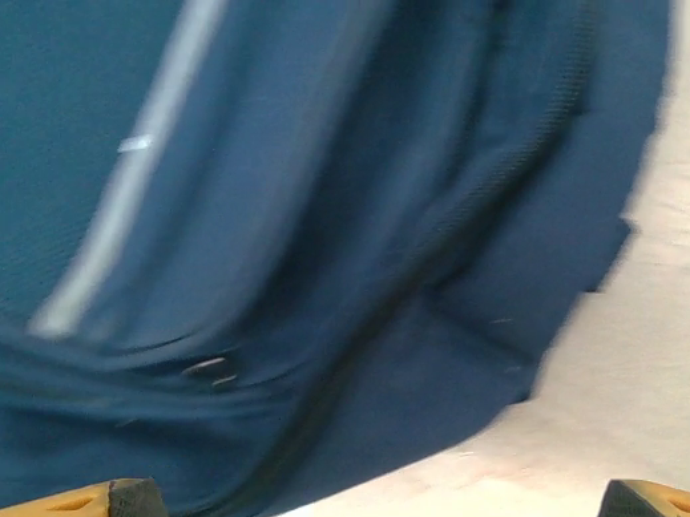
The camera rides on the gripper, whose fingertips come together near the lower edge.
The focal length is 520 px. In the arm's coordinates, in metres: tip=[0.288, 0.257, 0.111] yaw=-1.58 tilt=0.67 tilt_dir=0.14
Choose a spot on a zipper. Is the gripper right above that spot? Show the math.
Zipper: at (234, 501)
Spot straight below the gripper: (417, 470)
Error right in the image: about -0.059 m
Error up in the image: about -0.009 m
Image right, in the arm's axes = (cos(yaw), sin(yaw)) = (cos(-1.58), sin(-1.58)) = (-0.009, -1.000)
Image up, in the arm's axes = (-sin(yaw), cos(yaw)) = (1.000, -0.009)
Move = error right * image right + error up * image up = -0.059 * (-0.009, -1.000) + (-0.009) * (1.000, -0.009) = (-0.008, 0.059) m
Target = tip + move = (0.288, 0.257) + (-0.008, 0.059) = (0.280, 0.316) m
Distance to move = sqrt((-0.008)^2 + 0.059^2) = 0.060 m
Lined up (within 0.02 m)? 0.060 >= 0.02, so no
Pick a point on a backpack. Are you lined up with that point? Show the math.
Backpack: at (198, 328)
Spot straight below the gripper: (417, 470)
Error right in the image: about -0.068 m
Error up in the image: about 0.047 m
Image right, in the arm's axes = (cos(yaw), sin(yaw)) = (cos(-1.58), sin(-1.58)) = (-0.009, -1.000)
Image up, in the arm's axes = (-sin(yaw), cos(yaw)) = (1.000, -0.009)
Move = error right * image right + error up * image up = -0.068 * (-0.009, -1.000) + 0.047 * (1.000, -0.009) = (0.048, 0.068) m
Target = tip + move = (0.288, 0.257) + (0.048, 0.068) = (0.336, 0.325) m
Distance to move = sqrt(0.048^2 + 0.068^2) = 0.083 m
Lined up (within 0.02 m)? 0.083 >= 0.02, so no
